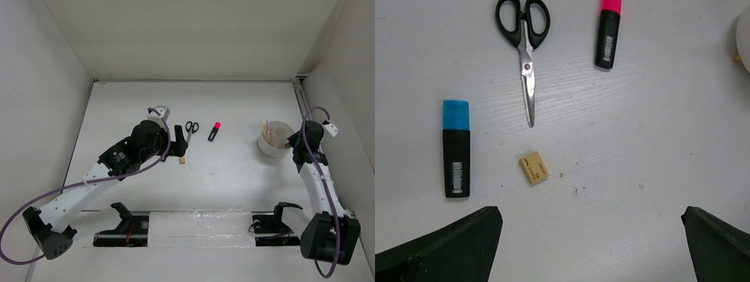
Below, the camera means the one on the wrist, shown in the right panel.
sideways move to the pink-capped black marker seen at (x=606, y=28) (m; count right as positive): 0.010
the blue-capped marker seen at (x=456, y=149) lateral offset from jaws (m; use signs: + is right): -0.151
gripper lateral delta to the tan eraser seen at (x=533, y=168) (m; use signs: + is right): -0.075
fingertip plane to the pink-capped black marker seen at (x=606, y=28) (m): 0.318
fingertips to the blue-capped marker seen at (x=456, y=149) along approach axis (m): 0.148
